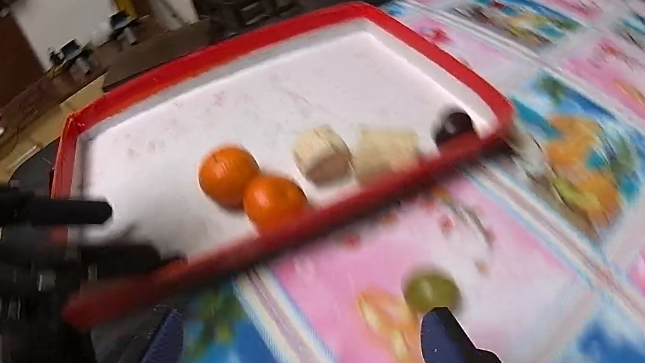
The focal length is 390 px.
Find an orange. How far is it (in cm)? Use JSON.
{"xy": [224, 174], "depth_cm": 21.4}
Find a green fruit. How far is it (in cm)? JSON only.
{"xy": [431, 288], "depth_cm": 16.6}
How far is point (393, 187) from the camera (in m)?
0.20
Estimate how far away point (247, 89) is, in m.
0.31
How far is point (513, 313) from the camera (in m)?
0.17
